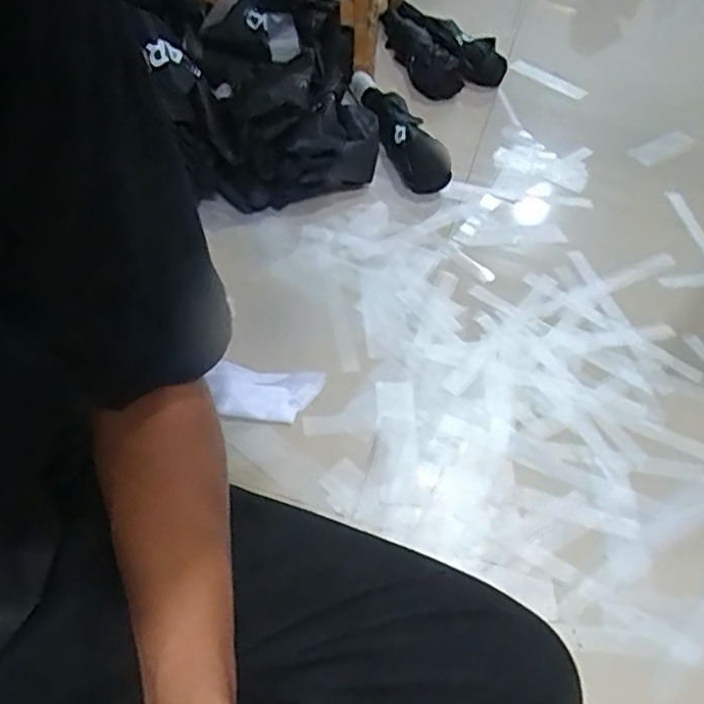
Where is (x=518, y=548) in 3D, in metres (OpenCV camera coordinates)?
(0.156, 0.184, 0.606)

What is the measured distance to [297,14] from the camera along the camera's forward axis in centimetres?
103.6

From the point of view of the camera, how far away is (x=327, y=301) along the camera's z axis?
0.799 metres

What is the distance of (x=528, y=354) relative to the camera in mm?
755

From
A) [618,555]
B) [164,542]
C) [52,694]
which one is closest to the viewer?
[164,542]

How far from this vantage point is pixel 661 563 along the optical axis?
0.596m

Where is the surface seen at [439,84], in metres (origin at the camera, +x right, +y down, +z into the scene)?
(0.147, -0.450, 1.124)

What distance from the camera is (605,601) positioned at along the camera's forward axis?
573 mm

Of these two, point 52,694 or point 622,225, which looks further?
point 622,225

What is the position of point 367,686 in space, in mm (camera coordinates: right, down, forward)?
(9, 184, 355)

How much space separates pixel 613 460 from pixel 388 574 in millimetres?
365

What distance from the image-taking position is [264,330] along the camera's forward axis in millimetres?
763

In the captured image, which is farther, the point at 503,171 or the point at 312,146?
the point at 503,171

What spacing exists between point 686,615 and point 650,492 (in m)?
0.126

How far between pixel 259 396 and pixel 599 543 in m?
0.366

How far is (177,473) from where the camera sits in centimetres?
35.1

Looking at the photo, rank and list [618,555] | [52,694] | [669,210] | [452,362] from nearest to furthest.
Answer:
[52,694] < [618,555] < [452,362] < [669,210]

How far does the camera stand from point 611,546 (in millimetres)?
608

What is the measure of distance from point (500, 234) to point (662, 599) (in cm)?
50.6

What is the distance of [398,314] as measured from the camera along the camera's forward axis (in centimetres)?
78.7

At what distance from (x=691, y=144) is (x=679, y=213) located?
0.184 m

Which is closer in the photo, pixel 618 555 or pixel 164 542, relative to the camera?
pixel 164 542

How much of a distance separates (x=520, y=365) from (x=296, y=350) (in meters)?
0.256
